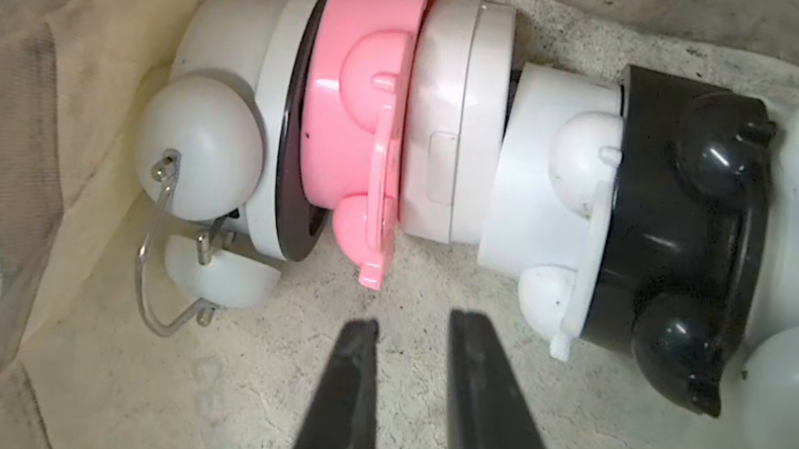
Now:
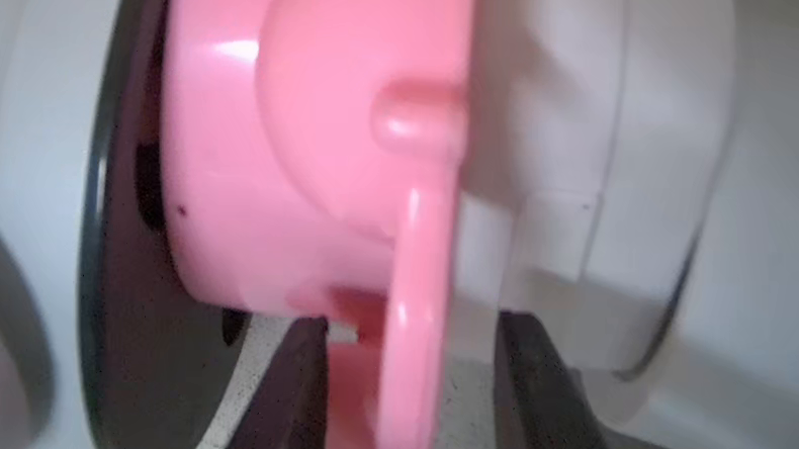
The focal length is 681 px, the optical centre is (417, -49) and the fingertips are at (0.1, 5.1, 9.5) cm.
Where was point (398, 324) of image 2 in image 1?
[377, 152]
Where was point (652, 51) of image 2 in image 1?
[475, 81]
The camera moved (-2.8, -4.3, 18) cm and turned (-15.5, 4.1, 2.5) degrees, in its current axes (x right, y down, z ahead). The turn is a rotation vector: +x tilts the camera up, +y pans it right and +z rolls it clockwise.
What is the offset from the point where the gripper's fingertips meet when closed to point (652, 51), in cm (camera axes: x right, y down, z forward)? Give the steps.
Match in image 1: (475, 81)
Lens distortion: small
Without the rotation = (475, 81) rotated by (15.5, -4.1, -2.5) degrees = (427, -107)
Parallax in x = 427 - 652 = -225 px
Pixels from centre = 427 - 417 = 10 px
Depth = (focal length * move right - pixels from centre * move ahead) / parallax = (681 * (-2.8) - 10 * 18) / (-225) = (-1906.8 - 180) / (-225) = -2086.8 / (-225) = 9.3 cm
Right of the camera = (x - centre x) * depth / focal length = (652 - 417) * 9.3 / 681 = 3.2 cm
Down from the camera = (y - centre y) * depth / focal length = (51 - (-49)) * 9.3 / 681 = 1.4 cm
Offset = (right, down, depth) - fingertips = (3.2, 1.4, 9.3) - (0.1, 5.1, 9.5) = (3.1, -3.7, -0.2) cm
Between the fingers? no
